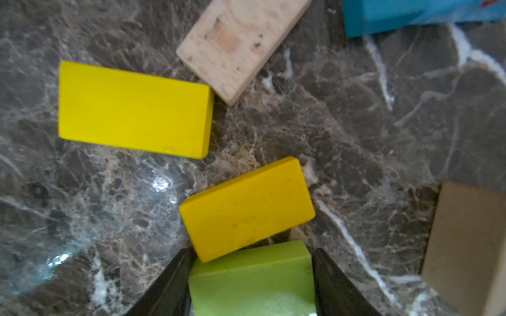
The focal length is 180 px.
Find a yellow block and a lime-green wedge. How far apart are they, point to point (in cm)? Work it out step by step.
Yellow block: at (246, 208), depth ≈ 8.3 cm
Lime-green wedge: at (252, 287), depth ≈ 8.2 cm
Difference in the image plane ≈ 3.5 cm
Depth difference = 8.3 - 8.2 = 0.1 cm
Total distance = √(difference in the image plane² + depth difference²) = √(3.5² + 0.1²) = 3.5 cm
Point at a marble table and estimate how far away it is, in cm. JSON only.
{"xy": [356, 123], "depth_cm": 9.4}
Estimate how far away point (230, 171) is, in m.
0.09
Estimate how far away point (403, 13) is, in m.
0.07
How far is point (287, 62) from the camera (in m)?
0.09
